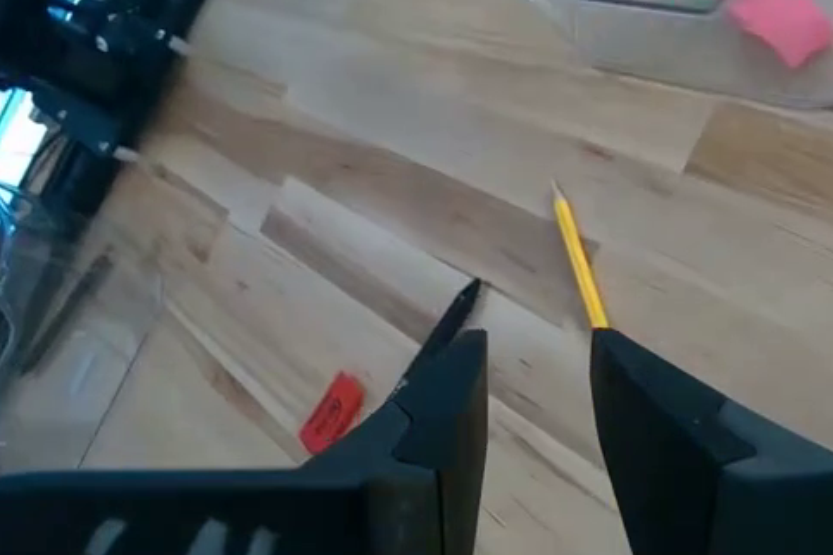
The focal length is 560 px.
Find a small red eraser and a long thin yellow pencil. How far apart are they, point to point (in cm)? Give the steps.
Small red eraser: at (326, 426), depth ≈ 31.7 cm
Long thin yellow pencil: at (582, 271), depth ≈ 26.1 cm
Gap across the image ≈ 16.2 cm
Depth gap = 31.7 - 26.1 = 5.6 cm
Straight-line distance = sqrt(gap across the image^2 + depth gap^2) = sqrt(16.2^2 + 5.6^2) = 17.1 cm
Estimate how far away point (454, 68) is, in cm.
34.4
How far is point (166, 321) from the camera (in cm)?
42.0
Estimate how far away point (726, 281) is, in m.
0.236
